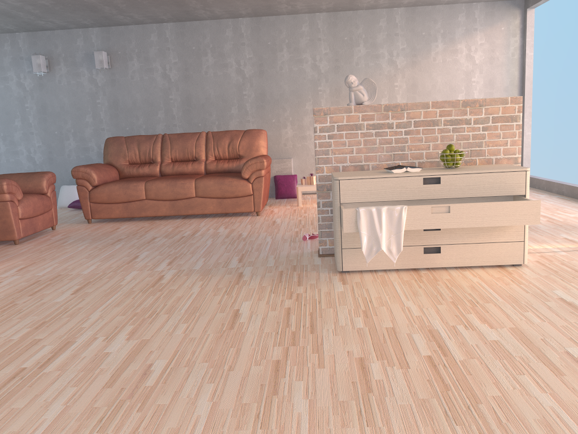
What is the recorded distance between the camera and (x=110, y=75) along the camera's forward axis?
23.2ft

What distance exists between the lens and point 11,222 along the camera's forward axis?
4.58m

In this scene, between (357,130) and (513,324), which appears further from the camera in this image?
(357,130)

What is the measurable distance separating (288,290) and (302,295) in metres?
0.13

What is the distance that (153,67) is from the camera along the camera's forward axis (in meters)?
7.02

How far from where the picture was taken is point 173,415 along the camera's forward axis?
1653 millimetres

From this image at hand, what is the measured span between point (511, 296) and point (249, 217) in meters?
3.35

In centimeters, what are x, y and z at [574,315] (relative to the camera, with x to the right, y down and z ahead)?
(132, 45, 231)

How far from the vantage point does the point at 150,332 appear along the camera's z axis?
7.79 feet

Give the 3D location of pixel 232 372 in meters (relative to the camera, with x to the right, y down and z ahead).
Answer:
(-0.22, 0.60, 1.93)

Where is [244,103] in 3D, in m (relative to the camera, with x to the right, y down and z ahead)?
(-0.63, -1.60, 7.05)

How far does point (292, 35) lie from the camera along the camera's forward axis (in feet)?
22.5

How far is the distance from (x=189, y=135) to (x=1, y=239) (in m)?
2.47

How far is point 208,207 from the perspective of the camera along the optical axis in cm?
554

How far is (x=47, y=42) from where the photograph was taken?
703cm

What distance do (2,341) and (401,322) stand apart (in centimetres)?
188

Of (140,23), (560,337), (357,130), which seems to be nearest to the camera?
(560,337)

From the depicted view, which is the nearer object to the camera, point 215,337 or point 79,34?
point 215,337

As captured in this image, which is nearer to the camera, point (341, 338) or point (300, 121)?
point (341, 338)

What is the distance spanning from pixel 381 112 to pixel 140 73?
15.4ft

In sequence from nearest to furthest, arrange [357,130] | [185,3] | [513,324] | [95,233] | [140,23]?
[513,324]
[357,130]
[95,233]
[185,3]
[140,23]

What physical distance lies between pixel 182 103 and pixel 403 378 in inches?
237

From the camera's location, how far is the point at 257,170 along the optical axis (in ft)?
17.9
